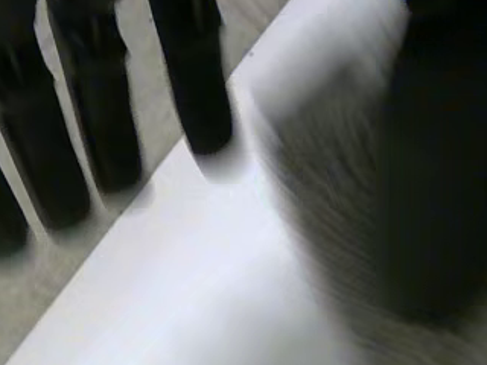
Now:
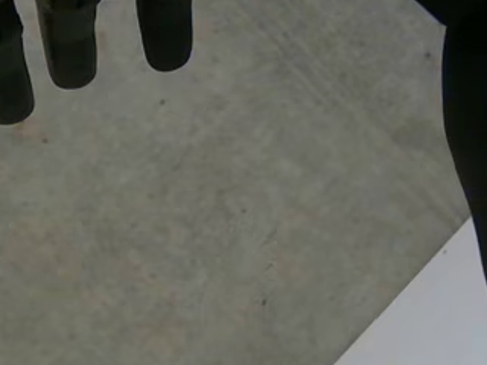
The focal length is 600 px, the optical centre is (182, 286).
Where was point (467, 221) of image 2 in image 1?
[273, 20]
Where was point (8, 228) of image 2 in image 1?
out of view
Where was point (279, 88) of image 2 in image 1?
out of view
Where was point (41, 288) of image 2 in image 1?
out of view
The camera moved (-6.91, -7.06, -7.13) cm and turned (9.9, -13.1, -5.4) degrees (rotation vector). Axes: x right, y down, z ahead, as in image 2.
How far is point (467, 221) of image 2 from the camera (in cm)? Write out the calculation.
In image 1: (273, 20)
Lens distortion: small
Without the rotation = (273, 20) rotated by (-9.9, 13.1, 5.4) degrees = (432, 140)
Shift in y = 140 - 221 = -81 px
Pixels from centre = 140 - 286 = -146 px
Depth = (focal length × move down - pixels from centre × move ahead) / shift = (600 × (-7.06) - (-146) × (-7.13)) / (-81) = (-4236 - 1040.98) / (-81) = -5276.98 / (-81) = 65.1 cm
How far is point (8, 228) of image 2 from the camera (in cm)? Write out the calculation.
In image 1: out of view, so can't triangulate
Estimated depth ≈ 59.4 cm
